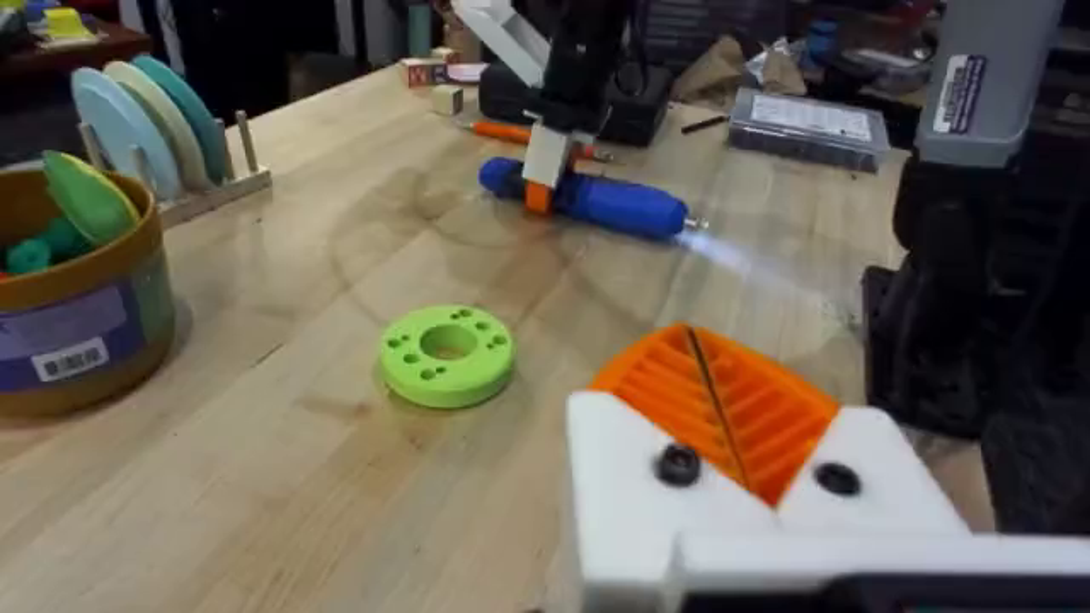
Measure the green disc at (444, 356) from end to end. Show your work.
True size ≈ 8.5 cm
Opposite edges: (380, 356), (513, 356)
Apparent size = 513 - 380 = 133 px
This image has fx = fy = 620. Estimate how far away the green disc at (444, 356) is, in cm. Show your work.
Distance from the camera = focal length · true size / apparent size = 620 · 8.5 / 133 = 39.6 cm
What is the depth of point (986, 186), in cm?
36.6
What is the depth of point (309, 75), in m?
2.093
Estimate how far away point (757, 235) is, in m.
0.611
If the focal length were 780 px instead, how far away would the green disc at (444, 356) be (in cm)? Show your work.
Distance from the camera = focal length · true size / apparent size = 780 · 8.5 / 133 = 49.8 cm
